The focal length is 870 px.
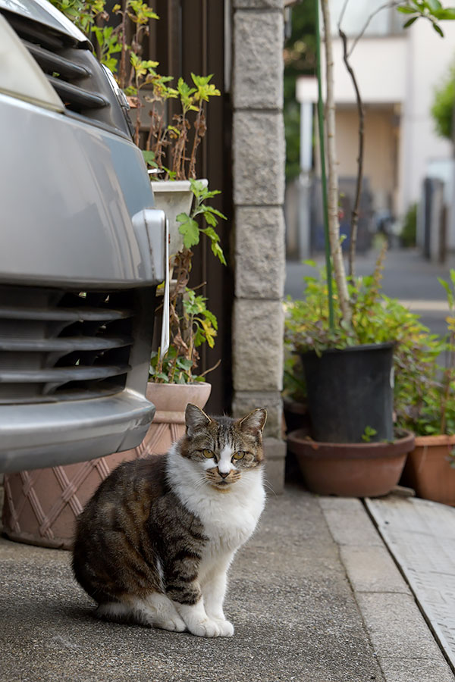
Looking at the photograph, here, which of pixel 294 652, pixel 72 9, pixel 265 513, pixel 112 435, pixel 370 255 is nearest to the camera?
pixel 112 435

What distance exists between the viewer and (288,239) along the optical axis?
899 inches

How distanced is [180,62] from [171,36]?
0.44 feet

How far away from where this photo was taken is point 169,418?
10.4 ft

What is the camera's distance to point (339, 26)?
15.7 feet

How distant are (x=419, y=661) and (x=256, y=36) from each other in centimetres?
297

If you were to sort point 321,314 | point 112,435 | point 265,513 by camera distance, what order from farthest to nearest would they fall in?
point 321,314, point 265,513, point 112,435

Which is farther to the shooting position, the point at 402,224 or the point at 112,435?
the point at 402,224

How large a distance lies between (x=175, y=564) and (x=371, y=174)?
35.8 meters

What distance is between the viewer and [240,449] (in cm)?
255

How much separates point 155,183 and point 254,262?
115cm

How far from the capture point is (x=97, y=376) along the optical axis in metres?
1.86

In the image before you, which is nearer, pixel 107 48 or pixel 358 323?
pixel 107 48

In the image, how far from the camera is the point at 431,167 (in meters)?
29.9

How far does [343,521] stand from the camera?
394cm

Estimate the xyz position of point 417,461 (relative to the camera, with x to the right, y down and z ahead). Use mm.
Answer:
(1022, 647, 4664)

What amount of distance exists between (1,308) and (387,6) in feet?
12.6

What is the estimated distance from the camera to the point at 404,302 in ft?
38.0

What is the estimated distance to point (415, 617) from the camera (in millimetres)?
2789

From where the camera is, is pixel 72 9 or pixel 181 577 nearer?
pixel 181 577

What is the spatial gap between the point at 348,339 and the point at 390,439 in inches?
21.5

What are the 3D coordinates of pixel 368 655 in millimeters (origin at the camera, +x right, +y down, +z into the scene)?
(395, 879, 2420)

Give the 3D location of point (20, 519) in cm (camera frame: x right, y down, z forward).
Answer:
(-77, 66, 321)
